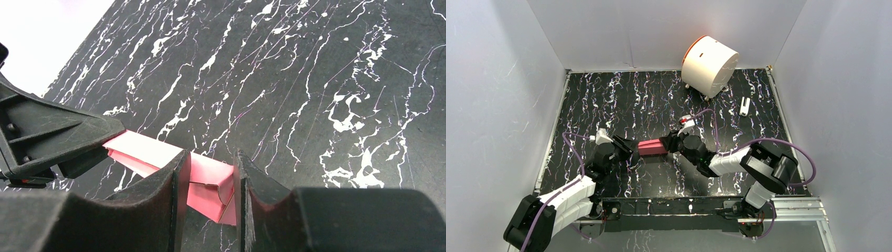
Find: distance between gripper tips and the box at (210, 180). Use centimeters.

1.7

